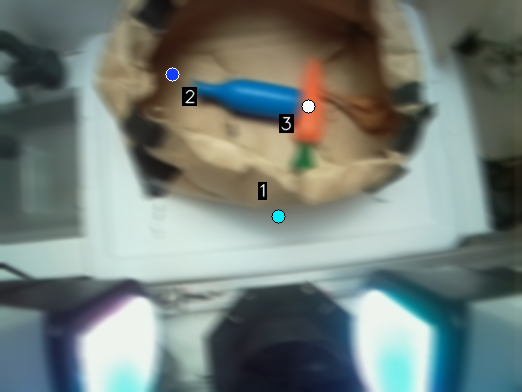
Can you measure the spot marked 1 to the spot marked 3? 146 mm
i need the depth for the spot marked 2 359 mm
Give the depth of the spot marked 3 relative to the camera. 331 mm
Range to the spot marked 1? 367 mm
